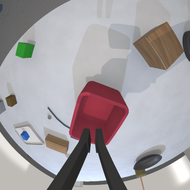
- the cube near (159,47) camera range (meters): 0.086
- camera-to-surface at (64,24) distance (meters): 0.131
- the nut near (50,117) depth (from camera) (meters): 0.205
- the surface at (32,92) camera range (meters): 0.189
